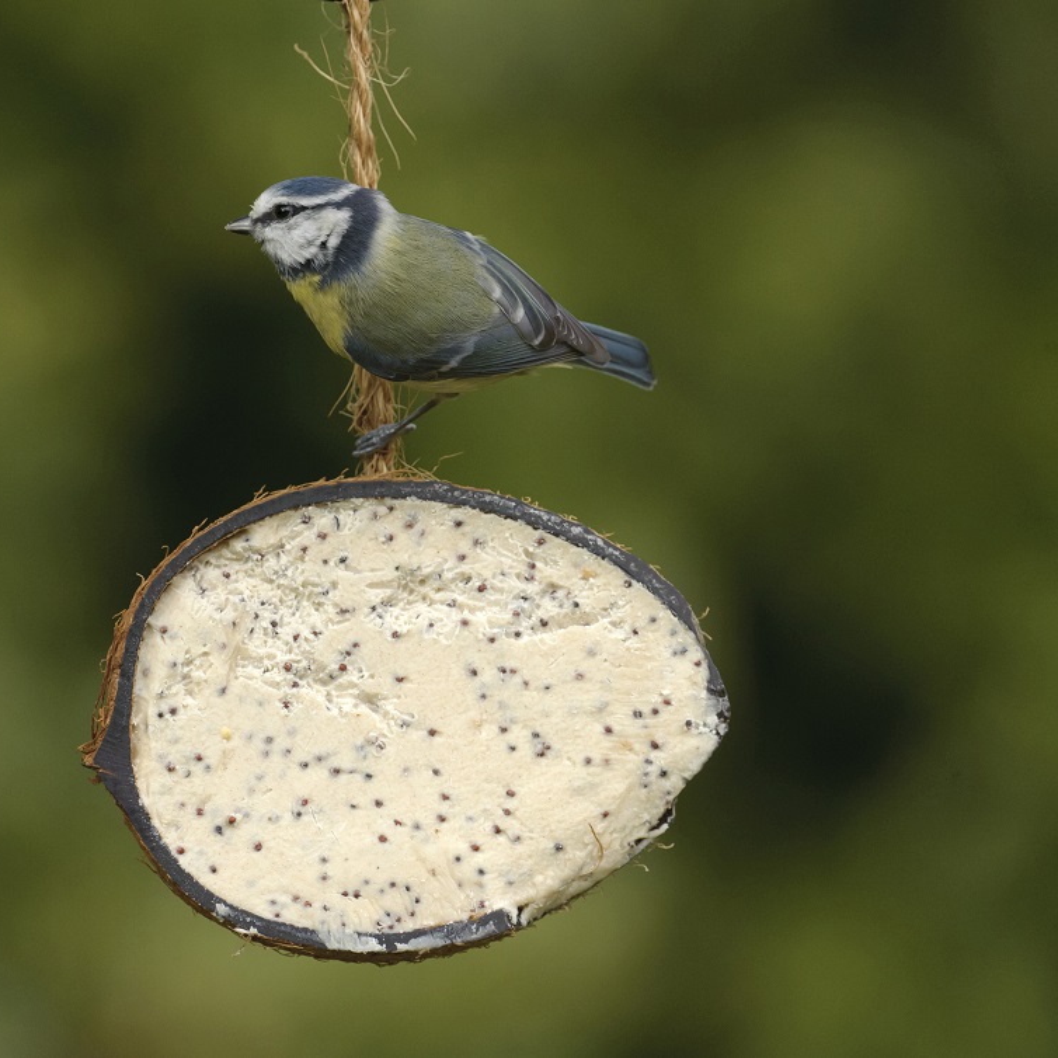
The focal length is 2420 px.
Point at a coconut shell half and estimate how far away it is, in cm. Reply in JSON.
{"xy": [399, 716], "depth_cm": 62.9}
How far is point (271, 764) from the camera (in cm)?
62.6
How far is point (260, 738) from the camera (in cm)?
62.9
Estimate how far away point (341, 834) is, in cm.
62.1
